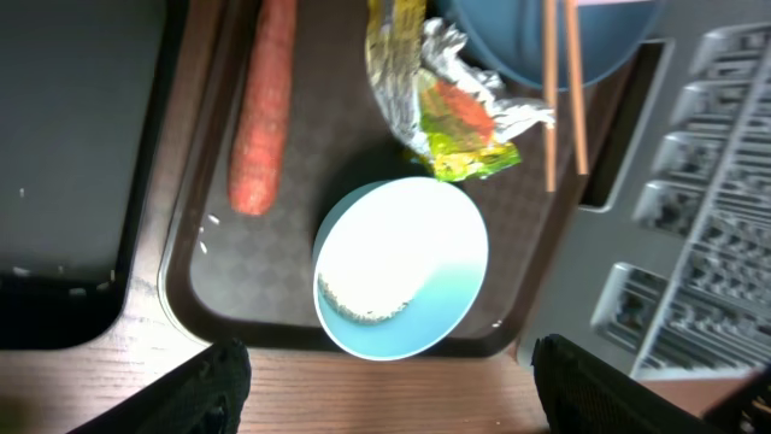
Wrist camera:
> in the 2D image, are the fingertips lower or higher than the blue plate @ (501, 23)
Lower.
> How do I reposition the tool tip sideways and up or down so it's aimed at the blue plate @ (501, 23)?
Right by 79 millimetres, up by 74 millimetres.
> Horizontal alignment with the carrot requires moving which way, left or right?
Left.
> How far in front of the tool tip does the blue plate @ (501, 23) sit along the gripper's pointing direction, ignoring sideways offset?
About 234 millimetres.
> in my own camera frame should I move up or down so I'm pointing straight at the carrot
Up.
